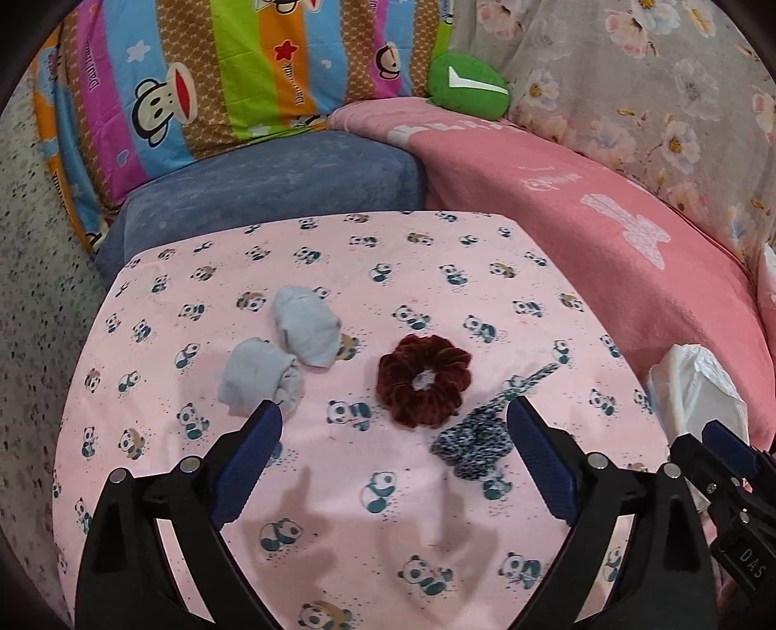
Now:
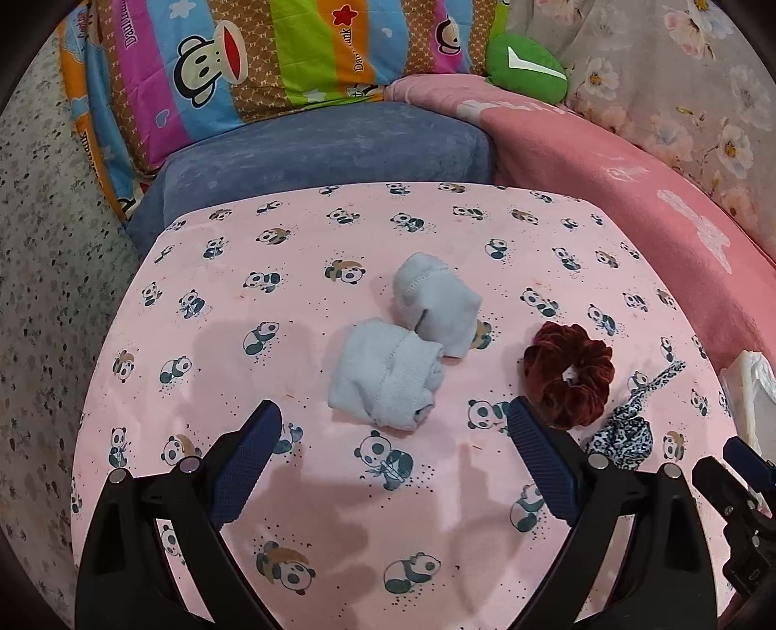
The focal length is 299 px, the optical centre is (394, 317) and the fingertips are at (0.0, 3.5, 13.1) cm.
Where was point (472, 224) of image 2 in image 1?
[363, 252]
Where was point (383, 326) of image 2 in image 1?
[257, 343]
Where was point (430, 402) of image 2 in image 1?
[285, 399]
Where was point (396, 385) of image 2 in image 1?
[257, 386]
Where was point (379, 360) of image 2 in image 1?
[248, 369]
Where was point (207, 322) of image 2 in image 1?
[152, 344]
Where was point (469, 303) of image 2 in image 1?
[325, 323]
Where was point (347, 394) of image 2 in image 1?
[228, 393]
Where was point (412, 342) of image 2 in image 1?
[271, 355]
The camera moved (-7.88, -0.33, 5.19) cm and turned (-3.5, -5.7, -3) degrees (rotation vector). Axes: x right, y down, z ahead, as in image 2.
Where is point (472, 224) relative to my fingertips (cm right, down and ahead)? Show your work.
Same point in image 1: (363, 252)
Lens distortion: too large to triangulate
Depth ≈ 29.7 cm
Right of the camera ≈ 8.1 cm
Down from the camera ≈ -9.8 cm
From the fingertips = (right, down, depth) - fingertips = (8.1, -9.8, 29.7) - (0.0, 3.5, 13.1) = (8.1, -13.3, 16.6) cm
Between the fingers? no
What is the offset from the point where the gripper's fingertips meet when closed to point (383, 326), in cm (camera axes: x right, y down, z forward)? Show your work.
Same point in image 1: (257, 343)
Lens distortion: too large to triangulate
Depth ≈ 16.8 cm
Right of the camera = (x - centre x) · depth / focal length = (383 - 394) · 16.8 / 299 = -0.6 cm
Down from the camera = (y - centre y) · depth / focal length = (326 - 317) · 16.8 / 299 = 0.5 cm
From the fingertips = (right, down, depth) - fingertips = (-0.6, 0.5, 16.8) - (0.0, 3.5, 13.1) = (-0.6, -3.0, 3.7) cm
Between the fingers? no
